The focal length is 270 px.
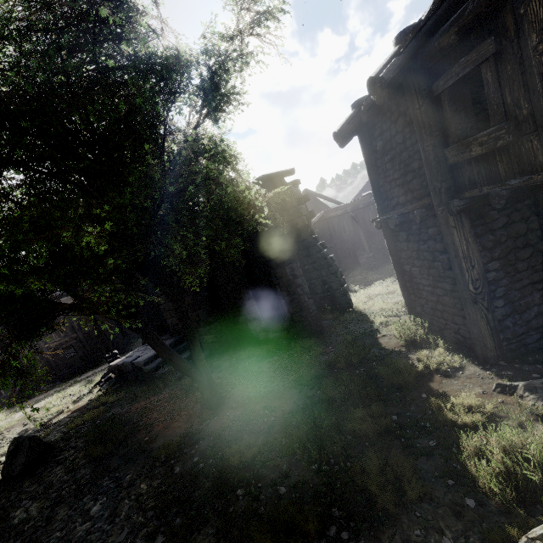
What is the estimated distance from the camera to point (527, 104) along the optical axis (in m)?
3.82

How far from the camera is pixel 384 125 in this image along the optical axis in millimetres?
7000

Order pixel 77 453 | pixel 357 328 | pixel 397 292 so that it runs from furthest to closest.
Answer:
pixel 397 292 → pixel 357 328 → pixel 77 453

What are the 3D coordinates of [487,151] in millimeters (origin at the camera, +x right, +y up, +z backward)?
(3604, 2004, -4531)

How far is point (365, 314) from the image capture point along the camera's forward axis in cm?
1220

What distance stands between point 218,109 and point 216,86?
468mm

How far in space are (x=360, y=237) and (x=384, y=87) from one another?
62.4 feet

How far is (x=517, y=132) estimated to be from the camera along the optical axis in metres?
4.07

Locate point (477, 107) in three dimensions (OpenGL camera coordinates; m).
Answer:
(6.02, 4.80, -7.94)

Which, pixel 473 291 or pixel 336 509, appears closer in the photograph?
pixel 336 509

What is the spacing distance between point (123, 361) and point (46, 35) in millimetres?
13344

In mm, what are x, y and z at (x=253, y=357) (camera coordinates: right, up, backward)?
(-742, -3501, -11039)

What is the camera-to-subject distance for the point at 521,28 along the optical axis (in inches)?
139

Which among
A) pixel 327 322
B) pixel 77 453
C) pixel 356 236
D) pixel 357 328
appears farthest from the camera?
pixel 356 236

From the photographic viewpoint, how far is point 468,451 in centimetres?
411

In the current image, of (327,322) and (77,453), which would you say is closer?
(77,453)

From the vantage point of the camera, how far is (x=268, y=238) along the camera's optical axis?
36.6ft

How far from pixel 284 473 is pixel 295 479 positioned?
27 cm

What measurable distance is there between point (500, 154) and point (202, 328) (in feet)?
40.0

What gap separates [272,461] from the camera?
517 centimetres

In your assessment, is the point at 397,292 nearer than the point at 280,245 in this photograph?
No

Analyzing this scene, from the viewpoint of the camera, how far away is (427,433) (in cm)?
470

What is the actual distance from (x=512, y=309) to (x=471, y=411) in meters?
2.57
